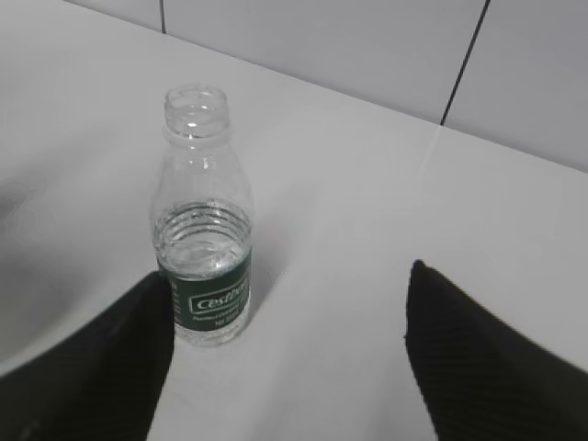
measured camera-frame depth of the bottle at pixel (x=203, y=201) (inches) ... 9
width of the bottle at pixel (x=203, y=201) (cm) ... 5
